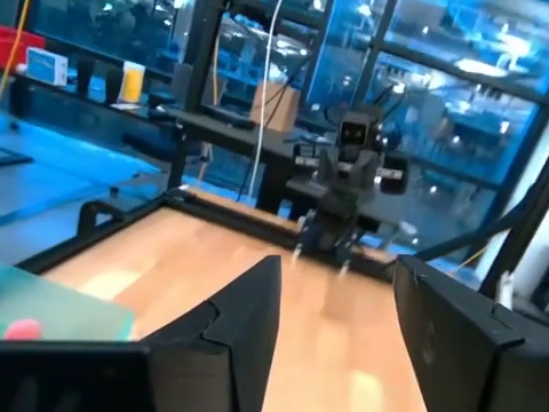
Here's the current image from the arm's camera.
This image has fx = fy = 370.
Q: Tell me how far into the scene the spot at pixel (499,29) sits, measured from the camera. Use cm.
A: ~310.9 cm
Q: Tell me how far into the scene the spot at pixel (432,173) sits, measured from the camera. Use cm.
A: ~348.9 cm
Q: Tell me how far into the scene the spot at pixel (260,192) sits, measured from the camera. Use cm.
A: ~115.9 cm
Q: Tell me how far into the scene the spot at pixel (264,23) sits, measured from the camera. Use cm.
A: ~132.3 cm
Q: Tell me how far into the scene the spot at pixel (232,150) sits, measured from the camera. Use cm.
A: ~116.9 cm
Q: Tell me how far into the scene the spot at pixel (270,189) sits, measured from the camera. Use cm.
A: ~115.0 cm
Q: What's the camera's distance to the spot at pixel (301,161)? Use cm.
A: ~60.7 cm
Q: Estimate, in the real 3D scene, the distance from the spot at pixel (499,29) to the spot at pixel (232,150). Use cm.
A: ~318.3 cm
